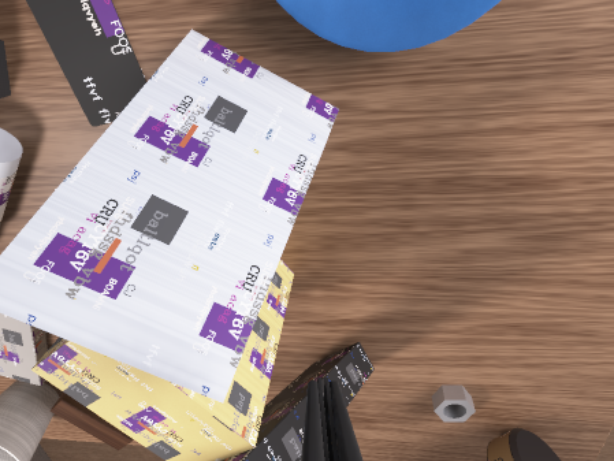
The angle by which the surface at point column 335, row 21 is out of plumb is 67°.
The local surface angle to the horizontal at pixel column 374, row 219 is 0°.
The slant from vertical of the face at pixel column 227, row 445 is 90°.
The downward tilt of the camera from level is 59°.
